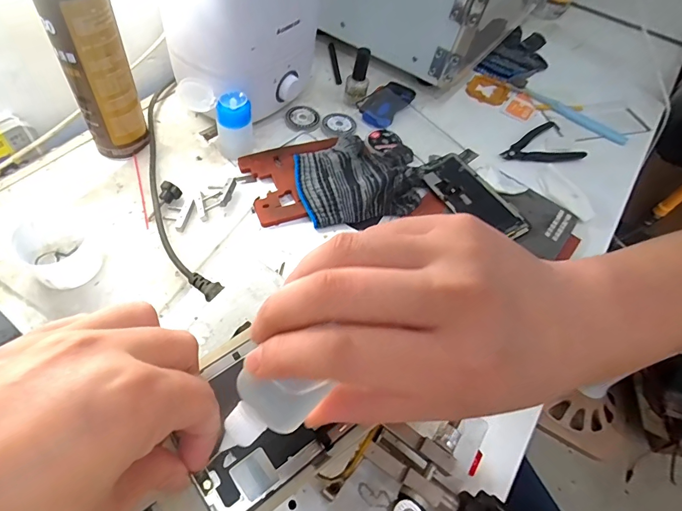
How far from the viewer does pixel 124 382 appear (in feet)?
0.386

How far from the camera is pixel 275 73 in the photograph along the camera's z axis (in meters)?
0.482

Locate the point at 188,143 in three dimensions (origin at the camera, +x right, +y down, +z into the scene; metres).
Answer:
(-0.198, -0.146, 0.497)

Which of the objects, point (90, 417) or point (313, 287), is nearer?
point (90, 417)

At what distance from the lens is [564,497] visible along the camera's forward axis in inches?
41.70

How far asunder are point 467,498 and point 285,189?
13.72 inches

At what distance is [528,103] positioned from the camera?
25.42 inches

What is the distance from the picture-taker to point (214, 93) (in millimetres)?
458

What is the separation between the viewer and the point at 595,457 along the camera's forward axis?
3.641 ft

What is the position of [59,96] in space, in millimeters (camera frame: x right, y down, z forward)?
(-338, -191, 442)

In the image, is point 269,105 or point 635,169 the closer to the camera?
point 269,105

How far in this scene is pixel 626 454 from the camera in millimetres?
1122

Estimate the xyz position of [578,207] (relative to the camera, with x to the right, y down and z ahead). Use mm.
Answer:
(285, -59, 523)

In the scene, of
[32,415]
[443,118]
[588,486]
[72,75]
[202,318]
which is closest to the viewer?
[32,415]

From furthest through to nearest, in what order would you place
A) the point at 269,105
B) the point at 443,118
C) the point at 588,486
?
the point at 588,486 → the point at 443,118 → the point at 269,105

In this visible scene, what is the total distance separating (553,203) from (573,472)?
88.2cm

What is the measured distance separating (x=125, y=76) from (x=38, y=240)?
195 mm

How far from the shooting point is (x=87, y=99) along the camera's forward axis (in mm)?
398

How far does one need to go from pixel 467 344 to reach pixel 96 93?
43.7 cm

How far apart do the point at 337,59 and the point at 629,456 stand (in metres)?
1.213

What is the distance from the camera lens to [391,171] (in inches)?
18.84

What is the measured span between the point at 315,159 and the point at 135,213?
219 millimetres

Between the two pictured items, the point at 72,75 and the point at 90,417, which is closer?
the point at 90,417
